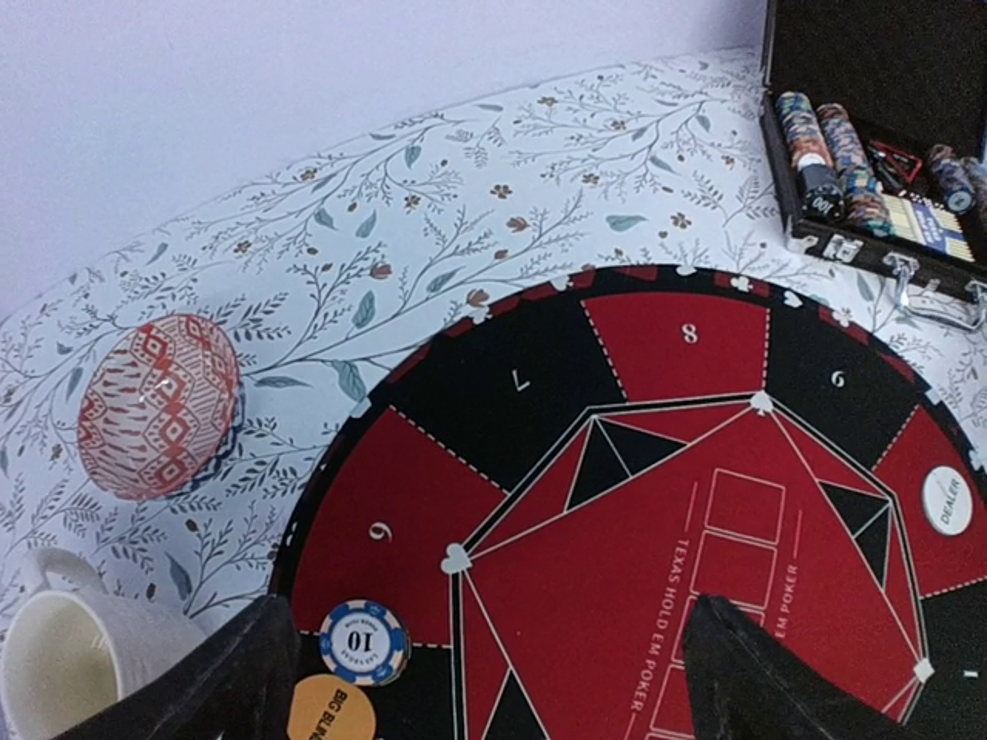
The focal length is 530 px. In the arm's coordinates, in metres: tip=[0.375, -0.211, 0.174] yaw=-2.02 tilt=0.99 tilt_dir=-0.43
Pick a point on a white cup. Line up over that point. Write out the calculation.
White cup: at (87, 646)
Spot straight below the gripper: (502, 643)
Error right in the image ~ -0.234 m
Error up in the image ~ -0.033 m
Image right, in the arm's axes = (cos(yaw), sin(yaw)) = (cos(-2.02), sin(-2.02)) = (-0.434, -0.901)
Image up, in the arm's axes = (-sin(yaw), cos(yaw)) = (0.901, -0.434)
Move = error right * image right + error up * image up = -0.234 * (-0.434, -0.901) + (-0.033) * (0.901, -0.434) = (0.072, 0.225) m
Target = tip + move = (0.375, -0.211) + (0.072, 0.225) = (0.447, 0.014) m
Length of the move = sqrt(0.072**2 + 0.225**2) = 0.236 m
Lined up before the move (within 0.02 m)? 0.236 >= 0.02, so no
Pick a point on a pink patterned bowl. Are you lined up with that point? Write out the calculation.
Pink patterned bowl: at (159, 401)
Spot straight below the gripper: (502, 643)
Error right in the image ~ -0.221 m
Error up in the image ~ 0.130 m
Image right, in the arm's axes = (cos(yaw), sin(yaw)) = (cos(-2.02), sin(-2.02)) = (-0.434, -0.901)
Image up, in the arm's axes = (-sin(yaw), cos(yaw)) = (0.901, -0.434)
Move = error right * image right + error up * image up = -0.221 * (-0.434, -0.901) + 0.130 * (0.901, -0.434) = (0.213, 0.143) m
Target = tip + move = (0.375, -0.211) + (0.213, 0.143) = (0.588, -0.068) m
Length of the move = sqrt(0.213**2 + 0.143**2) = 0.257 m
Lined up (within 0.02 m)? 0.257 >= 0.02, so no
